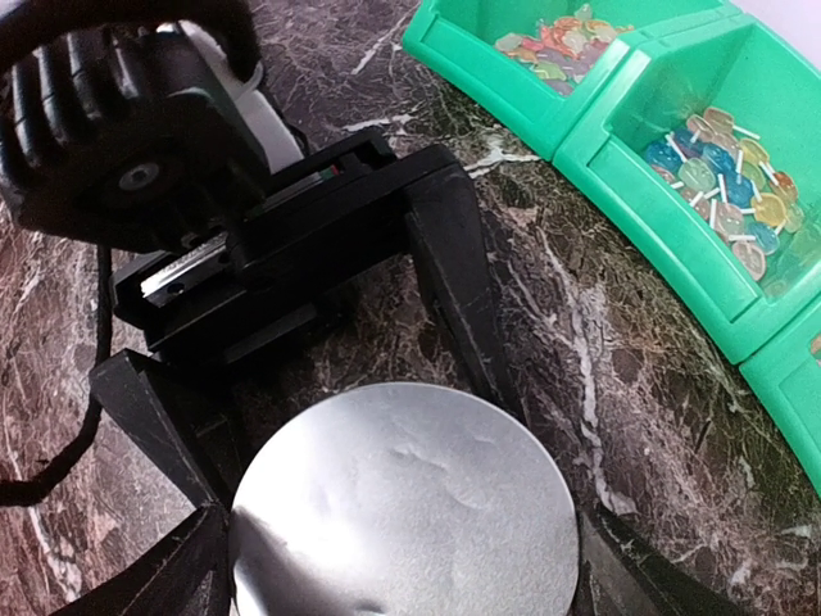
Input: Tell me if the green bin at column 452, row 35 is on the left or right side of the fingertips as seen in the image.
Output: right
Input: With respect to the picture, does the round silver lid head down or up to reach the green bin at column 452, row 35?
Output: up
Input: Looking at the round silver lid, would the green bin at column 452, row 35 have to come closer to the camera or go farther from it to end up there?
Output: closer
